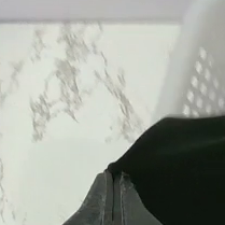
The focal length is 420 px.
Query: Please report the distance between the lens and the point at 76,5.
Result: Somewhere near 43.7 centimeters.
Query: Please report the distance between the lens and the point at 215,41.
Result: Somewhere near 29.0 centimeters.
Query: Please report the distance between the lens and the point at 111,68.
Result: Somewhere near 43.2 centimeters.
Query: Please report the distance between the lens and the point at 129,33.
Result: Somewhere near 43.4 centimeters.
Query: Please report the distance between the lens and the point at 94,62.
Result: Somewhere near 44.5 centimeters.
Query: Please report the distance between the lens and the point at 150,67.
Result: Somewhere near 41.2 centimeters.
